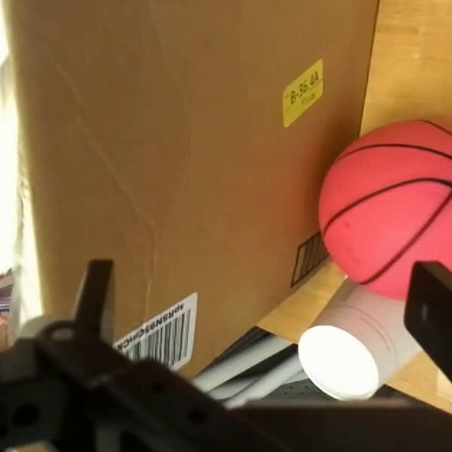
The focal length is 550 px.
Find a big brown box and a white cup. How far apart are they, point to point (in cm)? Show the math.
Big brown box: pixel (157, 118), depth ≈ 25.7 cm
White cup: pixel (363, 342), depth ≈ 36.7 cm
Difference in the image plane ≈ 19.1 cm
Depth difference = 36.7 − 25.7 = 11.0 cm
Total distance = √(difference in the image plane² + depth difference²) = √(19.1² + 11.0²) = 22.0 cm
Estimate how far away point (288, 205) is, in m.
0.387
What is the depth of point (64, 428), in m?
0.116
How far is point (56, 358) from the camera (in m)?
0.108
